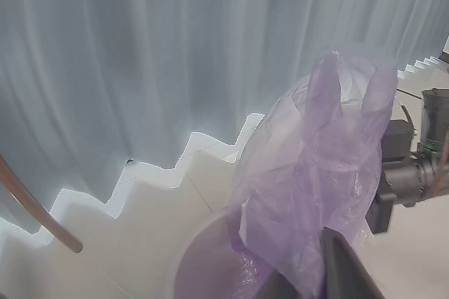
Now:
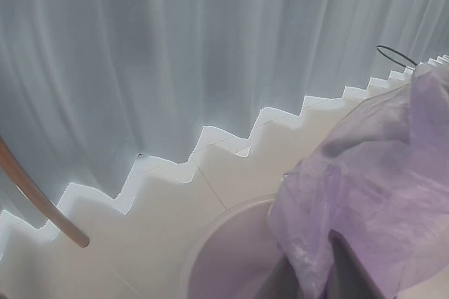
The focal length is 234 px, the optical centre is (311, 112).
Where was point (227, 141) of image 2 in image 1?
[214, 147]
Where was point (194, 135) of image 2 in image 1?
[181, 141]
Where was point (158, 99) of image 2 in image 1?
[145, 107]
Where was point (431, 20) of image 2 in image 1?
[416, 23]
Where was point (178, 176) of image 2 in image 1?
[167, 181]
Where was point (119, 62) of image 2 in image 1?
[107, 72]
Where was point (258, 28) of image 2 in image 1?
[241, 37]
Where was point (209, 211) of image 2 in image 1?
[197, 216]
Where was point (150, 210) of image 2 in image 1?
[140, 216]
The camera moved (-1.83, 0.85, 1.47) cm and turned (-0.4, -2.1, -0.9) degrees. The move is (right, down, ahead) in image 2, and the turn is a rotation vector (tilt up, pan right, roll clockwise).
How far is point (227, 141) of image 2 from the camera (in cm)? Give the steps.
Match in image 1: (214, 147)
Lens distortion: too large to triangulate
Estimated depth ≈ 66.1 cm
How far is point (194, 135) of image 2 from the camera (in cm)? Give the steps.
Match in image 1: (181, 141)
Lens distortion: too large to triangulate
Estimated depth ≈ 55.9 cm
